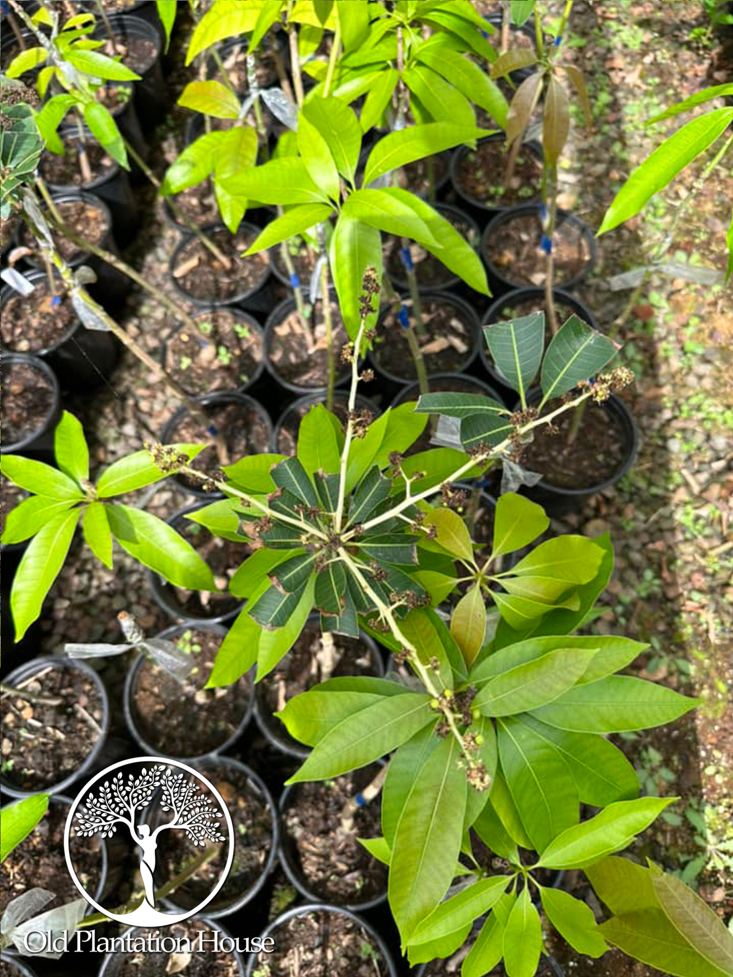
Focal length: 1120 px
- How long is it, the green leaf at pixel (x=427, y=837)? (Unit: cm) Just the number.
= 17.0
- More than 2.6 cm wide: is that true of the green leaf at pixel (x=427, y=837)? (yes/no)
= yes
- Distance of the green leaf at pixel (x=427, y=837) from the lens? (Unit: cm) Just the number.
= 90.7
